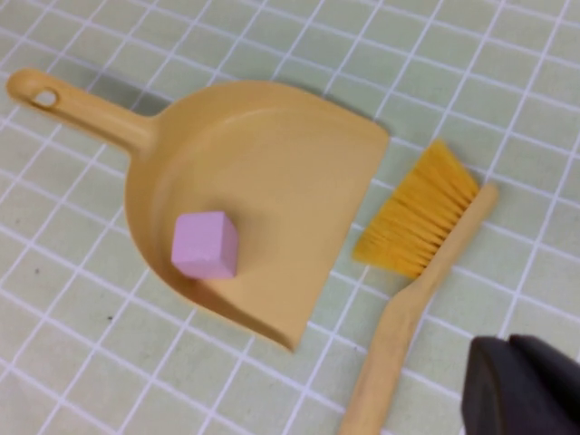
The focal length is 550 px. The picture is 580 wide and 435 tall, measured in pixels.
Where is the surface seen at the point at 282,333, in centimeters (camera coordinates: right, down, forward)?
(-0.4, 7.2, 37.7)

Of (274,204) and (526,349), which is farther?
(274,204)

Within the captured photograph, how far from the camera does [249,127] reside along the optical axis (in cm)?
44.0

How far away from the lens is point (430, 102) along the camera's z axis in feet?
1.437

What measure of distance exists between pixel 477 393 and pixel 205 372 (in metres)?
0.288

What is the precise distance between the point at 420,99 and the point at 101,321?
0.297m

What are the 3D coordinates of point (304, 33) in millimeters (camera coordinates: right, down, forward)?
(13, -168, 475)

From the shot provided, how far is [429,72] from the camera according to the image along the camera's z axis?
0.449 m

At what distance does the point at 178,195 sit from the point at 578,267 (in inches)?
11.35

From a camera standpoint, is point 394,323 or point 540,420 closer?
point 540,420

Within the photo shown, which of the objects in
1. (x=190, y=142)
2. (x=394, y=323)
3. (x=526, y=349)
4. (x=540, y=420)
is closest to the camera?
(x=540, y=420)

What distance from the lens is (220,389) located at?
0.368 metres

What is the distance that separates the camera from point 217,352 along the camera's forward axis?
0.377m

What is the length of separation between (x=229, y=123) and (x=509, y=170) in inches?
8.51

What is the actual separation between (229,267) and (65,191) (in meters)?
0.160

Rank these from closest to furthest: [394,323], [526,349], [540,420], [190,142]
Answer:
[540,420] < [526,349] < [394,323] < [190,142]

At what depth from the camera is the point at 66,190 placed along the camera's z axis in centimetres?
43.8

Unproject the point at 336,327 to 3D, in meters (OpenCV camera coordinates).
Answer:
(0.033, 0.067, 0.375)

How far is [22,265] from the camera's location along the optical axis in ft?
1.371

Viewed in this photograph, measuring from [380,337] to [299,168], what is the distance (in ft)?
0.480

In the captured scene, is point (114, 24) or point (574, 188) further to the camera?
point (114, 24)

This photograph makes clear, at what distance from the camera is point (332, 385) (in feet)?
1.186

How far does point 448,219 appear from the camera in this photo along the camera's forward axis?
1.255ft
